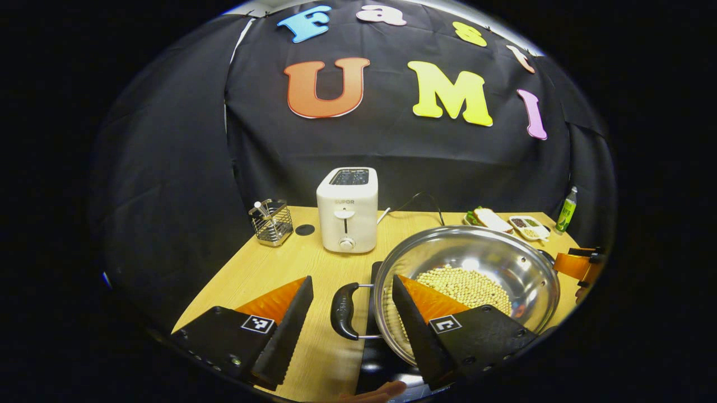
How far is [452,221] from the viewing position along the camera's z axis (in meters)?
0.496

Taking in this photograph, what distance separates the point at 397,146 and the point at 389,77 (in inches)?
11.86

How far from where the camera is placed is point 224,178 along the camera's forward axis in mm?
529

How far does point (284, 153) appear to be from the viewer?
22.33 inches

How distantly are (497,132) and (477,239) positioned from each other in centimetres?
57.8

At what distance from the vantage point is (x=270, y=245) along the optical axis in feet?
1.261

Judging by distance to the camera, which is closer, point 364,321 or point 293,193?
point 364,321

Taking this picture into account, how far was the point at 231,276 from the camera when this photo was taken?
10.82 inches

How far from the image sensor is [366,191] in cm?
31.3

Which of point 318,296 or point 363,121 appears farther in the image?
point 363,121

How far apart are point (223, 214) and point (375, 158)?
602 mm

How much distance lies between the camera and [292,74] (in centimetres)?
45.6

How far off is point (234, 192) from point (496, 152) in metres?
1.038

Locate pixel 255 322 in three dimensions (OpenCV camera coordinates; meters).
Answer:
(-0.051, 0.068, 0.060)

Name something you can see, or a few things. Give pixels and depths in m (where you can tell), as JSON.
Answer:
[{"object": "wire utensil holder", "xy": [271, 223]}, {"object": "pot", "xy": [493, 263], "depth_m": 0.227}, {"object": "white toaster", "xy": [347, 210], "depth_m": 0.316}]

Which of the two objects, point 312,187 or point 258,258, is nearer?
point 258,258

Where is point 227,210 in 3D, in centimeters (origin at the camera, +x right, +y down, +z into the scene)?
(-48.6, 2.9, 54.9)

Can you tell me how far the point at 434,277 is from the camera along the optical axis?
0.234 meters
